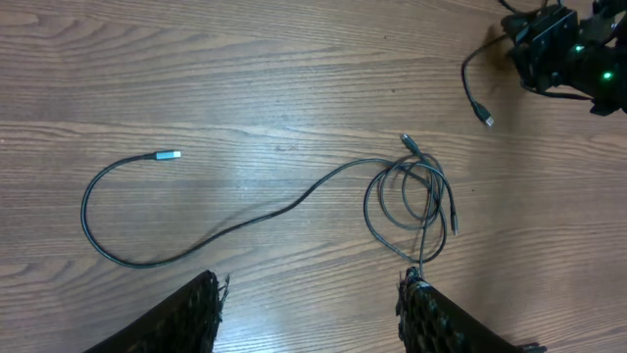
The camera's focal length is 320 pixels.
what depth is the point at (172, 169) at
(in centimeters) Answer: ~40.1 centimeters
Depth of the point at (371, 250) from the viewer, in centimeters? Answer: ~47.6 centimeters
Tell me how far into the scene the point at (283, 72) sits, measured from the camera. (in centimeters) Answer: ~44.2 centimeters
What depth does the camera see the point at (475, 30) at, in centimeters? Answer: ~53.4 centimeters
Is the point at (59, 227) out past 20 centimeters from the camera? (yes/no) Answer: Yes
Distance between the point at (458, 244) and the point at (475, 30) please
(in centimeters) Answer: ~36.0 centimeters
